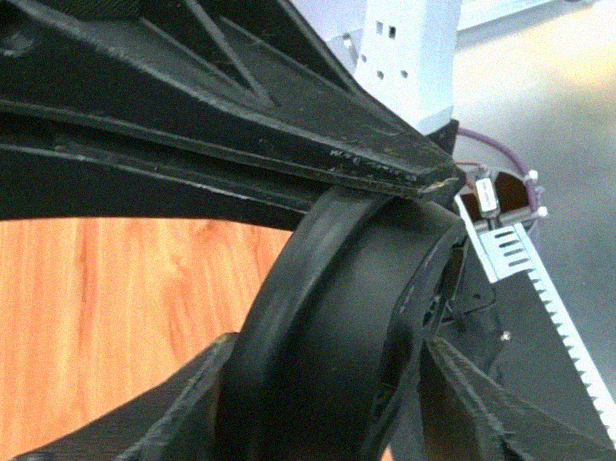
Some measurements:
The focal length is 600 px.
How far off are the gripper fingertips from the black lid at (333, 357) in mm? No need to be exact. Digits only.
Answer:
40
